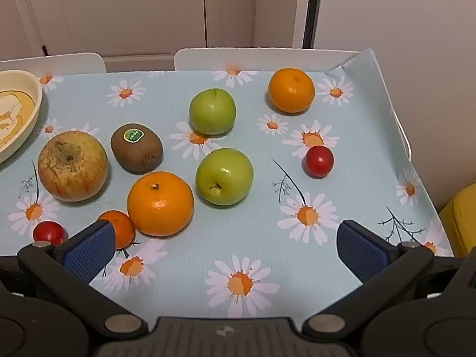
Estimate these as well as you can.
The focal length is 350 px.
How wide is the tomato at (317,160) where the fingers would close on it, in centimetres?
3.2
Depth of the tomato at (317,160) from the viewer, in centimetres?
35.0
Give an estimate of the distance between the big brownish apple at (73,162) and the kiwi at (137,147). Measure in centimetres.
7.0
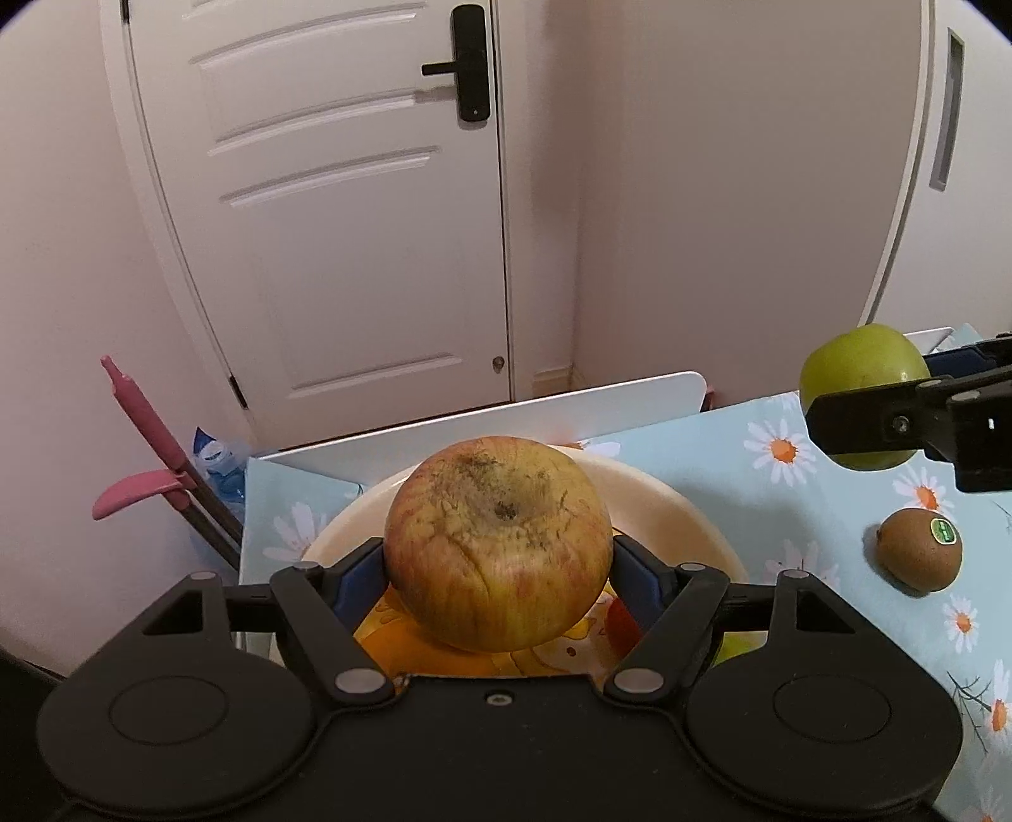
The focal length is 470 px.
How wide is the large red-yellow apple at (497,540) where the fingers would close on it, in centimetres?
6.3
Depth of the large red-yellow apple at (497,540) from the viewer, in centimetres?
12.0
